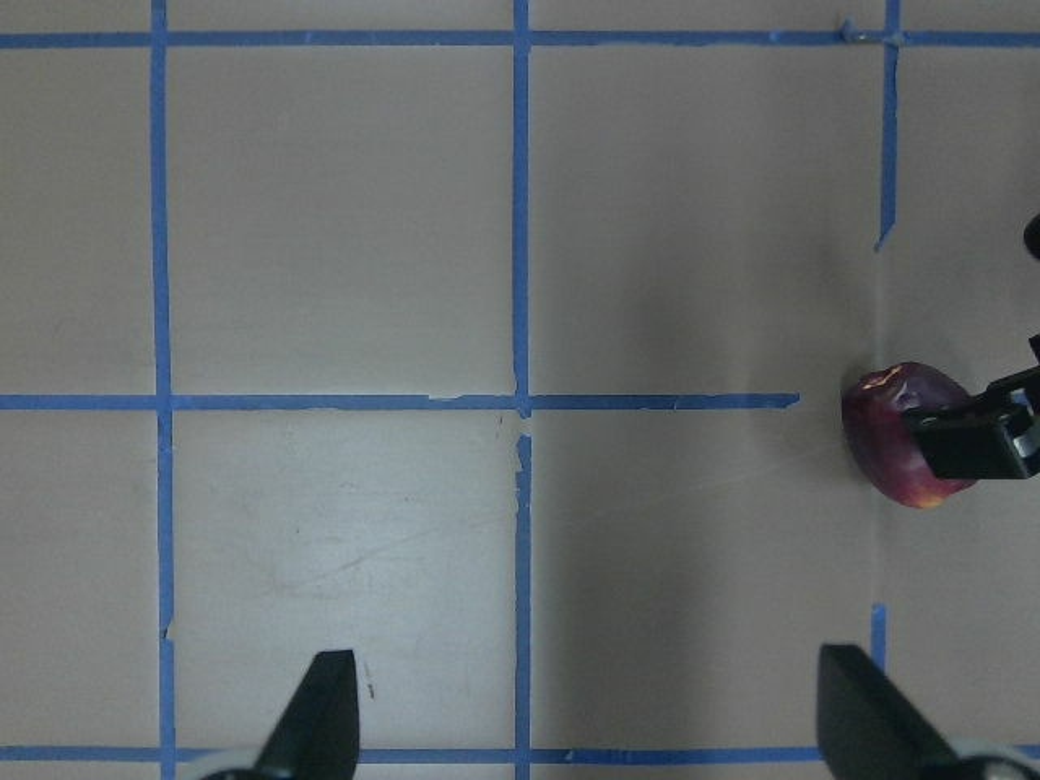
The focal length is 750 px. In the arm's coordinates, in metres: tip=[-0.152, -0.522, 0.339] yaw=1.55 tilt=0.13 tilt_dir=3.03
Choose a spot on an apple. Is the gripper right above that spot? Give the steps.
Apple: pixel (883, 446)
Going straight down, the gripper lands at: (542, 486)
Offset right in the picture ≈ 0.204 m
Offset up in the picture ≈ 0.027 m
Picture right, in the arm's axes = (cos(yaw), sin(yaw)) = (cos(1.55), sin(1.55)) = (0.021, 1.000)
Picture up, in the arm's axes = (-sin(yaw), cos(yaw)) = (-1.000, 0.021)
Move = offset right × picture right + offset up × picture up = 0.204 × (0.021, 1.000) + 0.027 × (-1.000, 0.021) = (-0.023, 0.205) m
Goal = tip + move = (-0.152, -0.522) + (-0.023, 0.205) = (-0.175, -0.317) m
Distance to move = √((-0.023)² + 0.205²) = 0.206 m
Lined up (within 0.02 m)? 0.206 ≥ 0.02, so no
